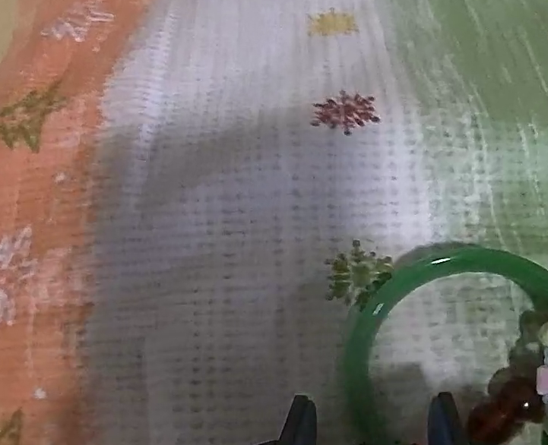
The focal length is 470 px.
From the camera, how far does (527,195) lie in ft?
0.47

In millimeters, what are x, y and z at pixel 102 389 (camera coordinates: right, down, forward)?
(-55, 49, 132)

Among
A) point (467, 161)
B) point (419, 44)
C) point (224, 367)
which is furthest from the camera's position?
point (419, 44)

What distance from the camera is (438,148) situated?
0.507 feet

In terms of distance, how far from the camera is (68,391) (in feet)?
0.44

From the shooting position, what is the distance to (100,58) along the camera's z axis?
7.76 inches

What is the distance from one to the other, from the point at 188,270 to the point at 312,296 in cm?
4.0

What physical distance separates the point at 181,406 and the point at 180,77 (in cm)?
12.5

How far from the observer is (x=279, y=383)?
0.418 feet

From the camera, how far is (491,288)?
5.21 inches

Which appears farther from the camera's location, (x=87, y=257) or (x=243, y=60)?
(x=243, y=60)

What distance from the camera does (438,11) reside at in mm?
192

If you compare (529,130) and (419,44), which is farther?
(419,44)

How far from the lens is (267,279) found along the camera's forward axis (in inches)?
5.56

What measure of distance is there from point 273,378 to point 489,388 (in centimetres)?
6.4

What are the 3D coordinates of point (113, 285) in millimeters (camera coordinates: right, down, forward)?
(-53, 19, 146)

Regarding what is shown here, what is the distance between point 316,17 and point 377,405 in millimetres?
161

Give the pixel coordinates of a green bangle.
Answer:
[470,356]
